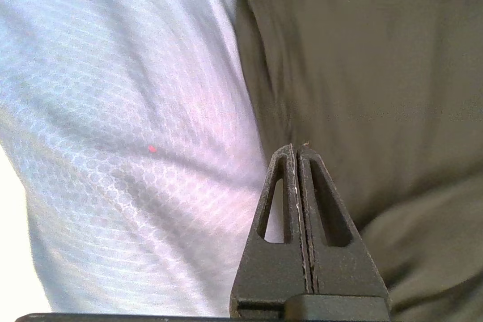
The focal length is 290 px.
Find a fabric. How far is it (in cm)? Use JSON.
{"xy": [115, 92], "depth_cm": 20.3}
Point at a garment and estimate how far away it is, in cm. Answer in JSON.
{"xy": [405, 84], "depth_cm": 22.2}
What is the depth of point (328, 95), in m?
0.218
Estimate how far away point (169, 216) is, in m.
0.189
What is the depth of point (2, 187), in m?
0.225
